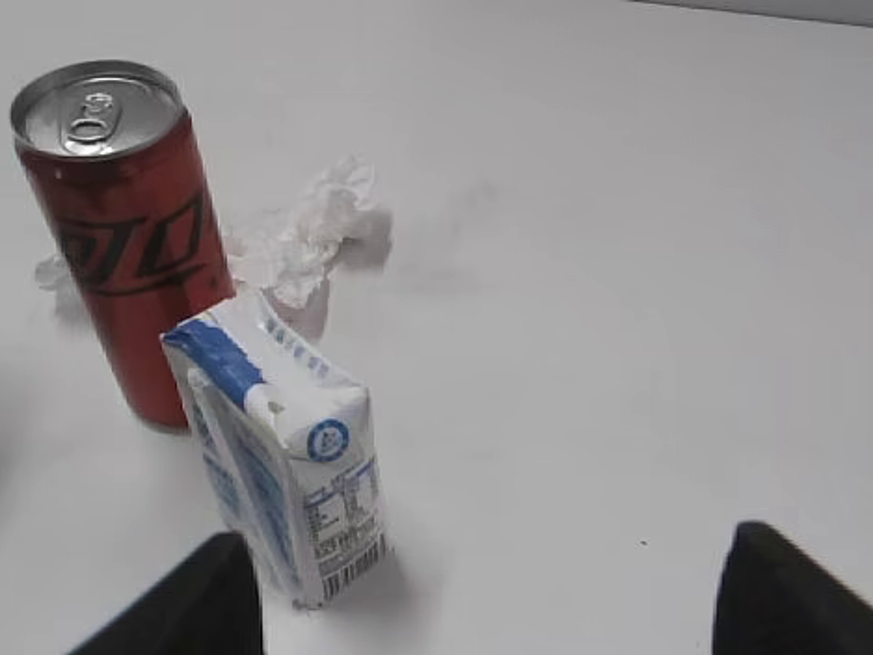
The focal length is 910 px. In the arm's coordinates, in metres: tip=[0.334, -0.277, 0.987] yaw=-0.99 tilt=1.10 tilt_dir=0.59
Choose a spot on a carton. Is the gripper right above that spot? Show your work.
Carton: pixel (280, 449)
Where the gripper would land: below the picture
Error right in the picture ≈ -0.060 m
Error up in the picture ≈ 0.103 m
Picture right, in the arm's axes = (cos(yaw), sin(yaw)) = (cos(-0.99), sin(-0.99)) = (0.549, -0.836)
Picture up, in the arm's axes = (-sin(yaw), cos(yaw)) = (0.836, 0.549)
Move = error right × picture right + error up × picture up = -0.060 × (0.549, -0.836) + 0.103 × (0.836, 0.549) = (0.053, 0.107) m
New position = tip + move = (0.334, -0.277) + (0.053, 0.107) = (0.387, -0.170) m
Length of the move = √(0.053² + 0.107²) = 0.119 m
Lined up (within 0.02 m)? 0.119 ≥ 0.02, so no
